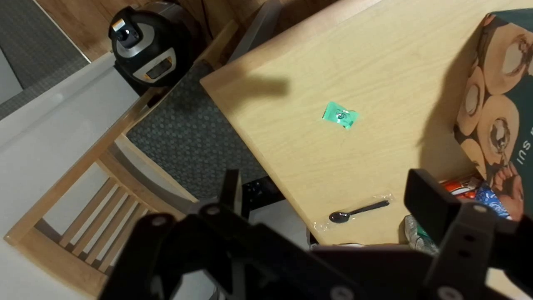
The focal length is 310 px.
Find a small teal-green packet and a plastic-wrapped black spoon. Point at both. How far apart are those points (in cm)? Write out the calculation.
Small teal-green packet: pixel (341, 115), depth ~ 55.3 cm
Plastic-wrapped black spoon: pixel (362, 210), depth ~ 68.5 cm
Gap across the image ~ 21.4 cm
Depth gap = 68.5 - 55.3 = 13.2 cm
Distance = sqrt(gap across the image**2 + depth gap**2) = sqrt(21.4**2 + 13.2**2) = 25.1 cm
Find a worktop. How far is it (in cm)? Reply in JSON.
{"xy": [387, 146], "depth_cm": 58.4}
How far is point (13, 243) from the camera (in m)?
0.761
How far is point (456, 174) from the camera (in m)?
0.608
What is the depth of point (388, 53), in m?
0.483
